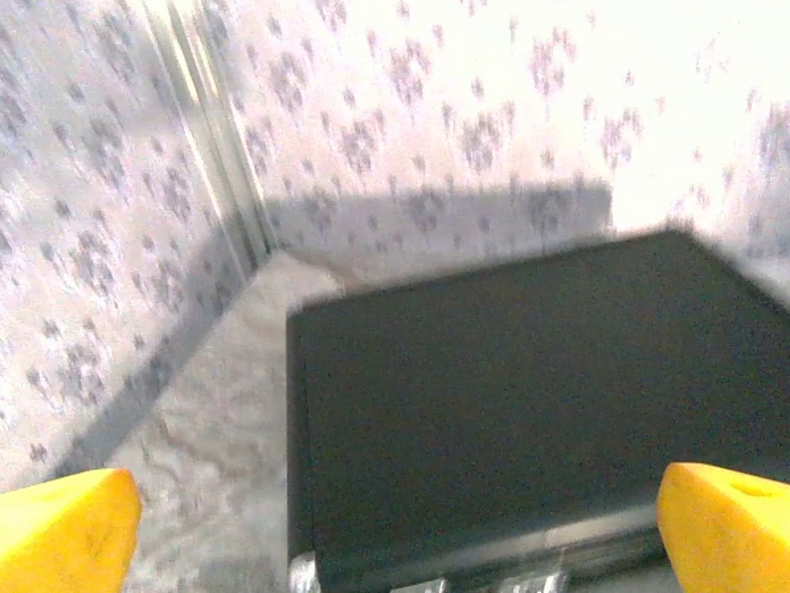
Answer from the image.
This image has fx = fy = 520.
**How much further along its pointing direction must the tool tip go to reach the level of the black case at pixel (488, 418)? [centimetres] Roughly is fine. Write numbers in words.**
Fourteen centimetres

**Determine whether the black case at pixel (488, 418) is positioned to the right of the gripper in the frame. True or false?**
True

